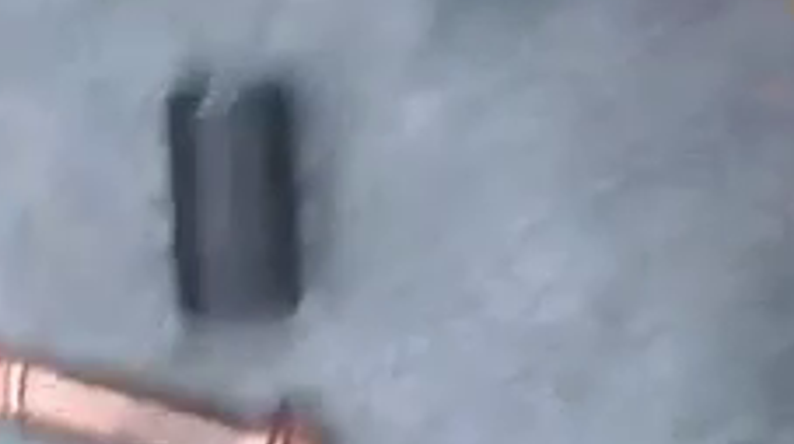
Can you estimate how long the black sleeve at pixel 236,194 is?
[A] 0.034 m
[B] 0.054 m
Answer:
[A]
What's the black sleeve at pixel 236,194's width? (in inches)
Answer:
0.7 in
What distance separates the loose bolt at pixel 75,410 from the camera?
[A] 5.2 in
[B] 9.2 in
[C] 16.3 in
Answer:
[B]
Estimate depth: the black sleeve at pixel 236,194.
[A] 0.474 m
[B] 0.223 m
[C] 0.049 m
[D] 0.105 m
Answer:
[B]
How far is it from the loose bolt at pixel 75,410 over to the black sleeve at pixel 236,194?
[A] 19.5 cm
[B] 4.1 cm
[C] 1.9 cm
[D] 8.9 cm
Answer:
[B]
